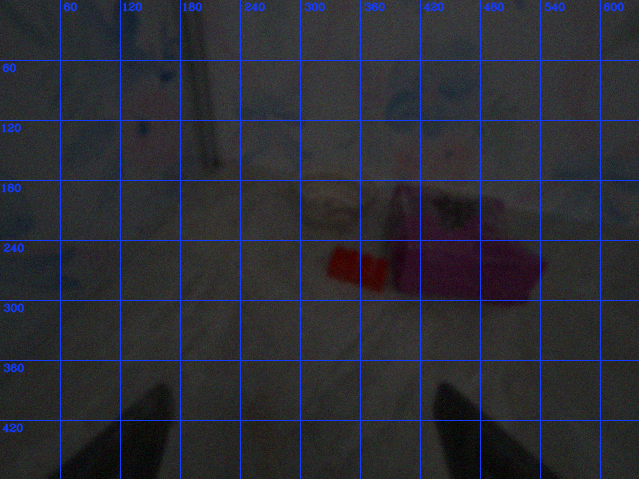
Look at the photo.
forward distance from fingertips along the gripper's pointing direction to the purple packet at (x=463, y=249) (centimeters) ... 17.1
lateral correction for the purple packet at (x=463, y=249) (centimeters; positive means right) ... 15.5
